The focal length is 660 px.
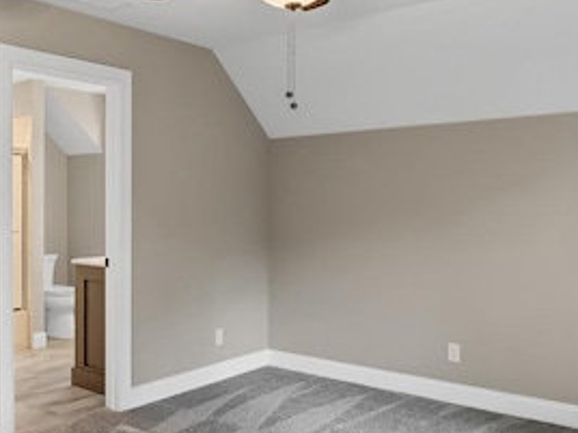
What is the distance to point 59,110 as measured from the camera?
6.24 m

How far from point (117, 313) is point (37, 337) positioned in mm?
2063

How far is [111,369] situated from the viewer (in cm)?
420

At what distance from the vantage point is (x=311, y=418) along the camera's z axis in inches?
168

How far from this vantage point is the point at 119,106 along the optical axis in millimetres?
4174

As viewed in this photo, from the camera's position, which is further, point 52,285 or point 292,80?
point 52,285

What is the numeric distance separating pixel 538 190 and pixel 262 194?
206 cm

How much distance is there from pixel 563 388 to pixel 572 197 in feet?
3.87

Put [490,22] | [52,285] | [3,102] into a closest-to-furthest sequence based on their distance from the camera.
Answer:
[3,102], [490,22], [52,285]

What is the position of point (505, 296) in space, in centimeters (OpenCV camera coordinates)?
(136, 51, 462)

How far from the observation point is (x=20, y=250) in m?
5.93

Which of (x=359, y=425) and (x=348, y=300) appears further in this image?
(x=348, y=300)

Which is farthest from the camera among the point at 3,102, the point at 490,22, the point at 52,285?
the point at 52,285

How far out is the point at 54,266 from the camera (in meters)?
6.84

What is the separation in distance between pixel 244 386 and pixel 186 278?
2.99 feet

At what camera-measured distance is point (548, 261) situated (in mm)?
4472

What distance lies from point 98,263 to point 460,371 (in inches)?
104

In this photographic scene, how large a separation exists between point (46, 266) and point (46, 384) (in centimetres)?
190

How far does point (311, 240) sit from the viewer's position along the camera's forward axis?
5.37 meters

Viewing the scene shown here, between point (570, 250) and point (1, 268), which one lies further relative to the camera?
point (570, 250)

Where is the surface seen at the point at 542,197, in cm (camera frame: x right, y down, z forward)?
(155, -13, 449)

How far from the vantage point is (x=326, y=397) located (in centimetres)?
472

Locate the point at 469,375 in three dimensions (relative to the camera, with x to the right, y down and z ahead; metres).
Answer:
(1.16, 1.07, 4.73)
